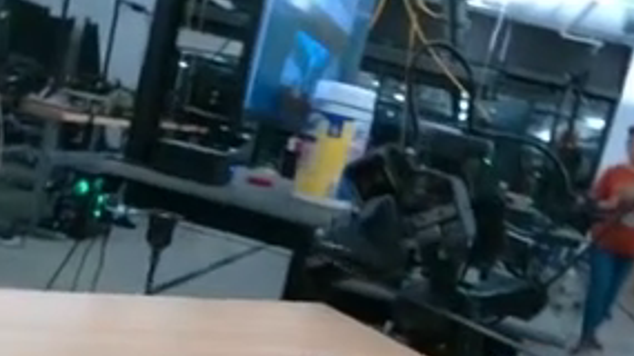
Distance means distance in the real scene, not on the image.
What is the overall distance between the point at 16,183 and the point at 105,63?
43.65 inches

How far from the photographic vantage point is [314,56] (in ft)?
4.399

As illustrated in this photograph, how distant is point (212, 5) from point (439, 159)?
70.5 cm

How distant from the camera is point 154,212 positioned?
46.15 inches

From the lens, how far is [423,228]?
61.4cm

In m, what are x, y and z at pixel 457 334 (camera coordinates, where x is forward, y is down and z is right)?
(0.733, 0.164, 0.145)

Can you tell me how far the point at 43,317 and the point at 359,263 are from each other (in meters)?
0.282

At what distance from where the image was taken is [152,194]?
1161 millimetres

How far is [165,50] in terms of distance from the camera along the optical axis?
1.244 m

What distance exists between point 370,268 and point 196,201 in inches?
22.92

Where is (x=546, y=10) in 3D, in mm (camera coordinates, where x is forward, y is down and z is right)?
(4841, -1091, 1508)

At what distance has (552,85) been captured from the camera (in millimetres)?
4861

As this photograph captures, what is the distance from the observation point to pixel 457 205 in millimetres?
605

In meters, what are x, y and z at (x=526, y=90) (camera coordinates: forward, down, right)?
(4.888, -0.578, 1.403)

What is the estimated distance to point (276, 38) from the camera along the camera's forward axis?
1.141 metres

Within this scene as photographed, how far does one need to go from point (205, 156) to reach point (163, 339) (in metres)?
0.789

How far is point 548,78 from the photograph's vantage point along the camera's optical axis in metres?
4.867

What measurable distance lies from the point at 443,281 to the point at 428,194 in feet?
0.483
